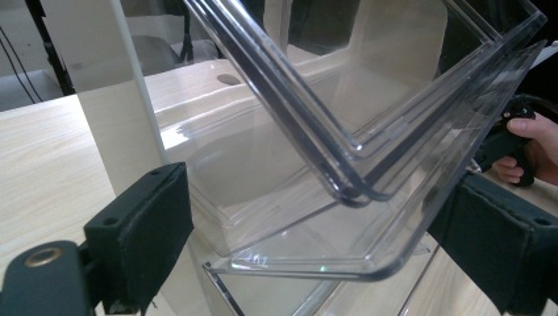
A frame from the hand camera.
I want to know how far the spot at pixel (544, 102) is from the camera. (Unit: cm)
Looks like 30.8 cm.

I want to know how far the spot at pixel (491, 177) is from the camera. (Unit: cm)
Looks like 39.6 cm.

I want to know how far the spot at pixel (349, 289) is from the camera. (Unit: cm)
Looks like 25.0 cm.

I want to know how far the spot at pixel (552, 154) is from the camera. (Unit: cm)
Looks like 32.4 cm.

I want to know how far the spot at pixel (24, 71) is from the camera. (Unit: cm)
Looks like 128.3 cm.

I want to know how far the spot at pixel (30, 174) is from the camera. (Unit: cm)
Looks like 30.1 cm.

